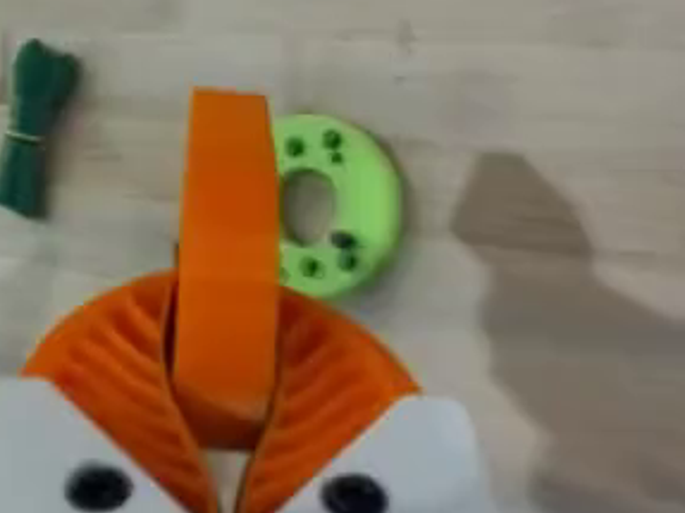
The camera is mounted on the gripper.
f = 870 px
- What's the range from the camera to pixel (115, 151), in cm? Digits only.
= 47.7
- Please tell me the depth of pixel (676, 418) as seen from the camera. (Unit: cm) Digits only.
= 38.2
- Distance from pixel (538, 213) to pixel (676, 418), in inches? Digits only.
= 4.0
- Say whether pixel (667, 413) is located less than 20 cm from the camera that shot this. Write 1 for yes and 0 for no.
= 0
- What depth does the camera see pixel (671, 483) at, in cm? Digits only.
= 38.1
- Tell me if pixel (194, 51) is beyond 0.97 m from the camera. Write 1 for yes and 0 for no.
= 0
